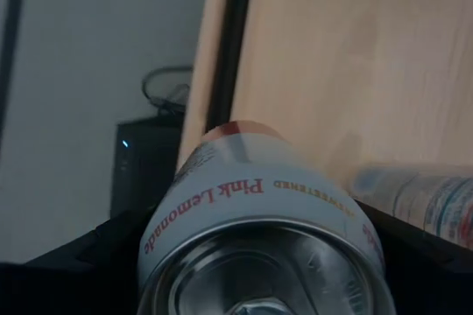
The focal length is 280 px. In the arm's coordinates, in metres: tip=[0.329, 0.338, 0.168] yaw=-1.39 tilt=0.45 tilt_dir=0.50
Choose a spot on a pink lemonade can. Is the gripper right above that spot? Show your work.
Pink lemonade can: at (262, 218)
Where the gripper would land: (250, 209)
Offset right in the picture: about 0.006 m
Offset up in the picture: about 0.004 m
Picture right, in the arm's axes = (cos(yaw), sin(yaw)) = (cos(-1.39), sin(-1.39)) = (0.180, -0.984)
Picture up, in the arm's axes = (-sin(yaw), cos(yaw)) = (0.984, 0.180)
Move = offset right * picture right + offset up * picture up = 0.006 * (0.180, -0.984) + 0.004 * (0.984, 0.180) = (0.005, -0.005) m
New position = tip + move = (0.329, 0.338) + (0.005, -0.005) = (0.334, 0.333) m
Distance to move = sqrt(0.005^2 + (-0.005)^2) = 0.007 m
Lined up (within 0.02 m)? 0.007 < 0.02, so yes
